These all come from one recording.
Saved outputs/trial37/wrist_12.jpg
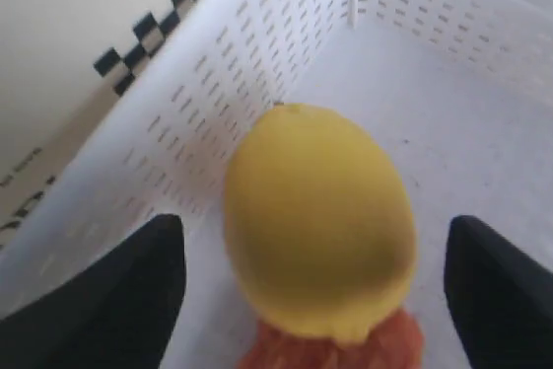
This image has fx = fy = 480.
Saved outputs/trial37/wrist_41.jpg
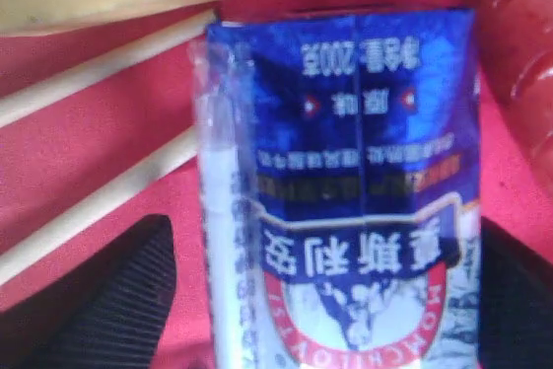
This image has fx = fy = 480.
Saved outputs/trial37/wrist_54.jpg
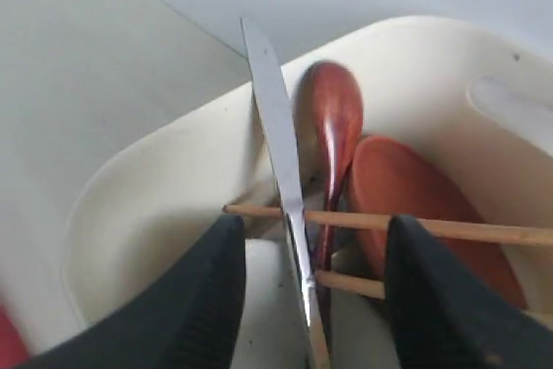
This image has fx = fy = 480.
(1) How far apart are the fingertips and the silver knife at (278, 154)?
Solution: 11.9 centimetres.
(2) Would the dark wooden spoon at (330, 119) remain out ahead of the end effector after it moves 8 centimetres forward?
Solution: Yes.
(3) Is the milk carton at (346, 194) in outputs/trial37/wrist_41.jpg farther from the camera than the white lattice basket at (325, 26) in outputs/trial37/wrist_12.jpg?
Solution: No.
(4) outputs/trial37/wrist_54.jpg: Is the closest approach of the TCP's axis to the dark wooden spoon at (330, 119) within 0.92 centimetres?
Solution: No.
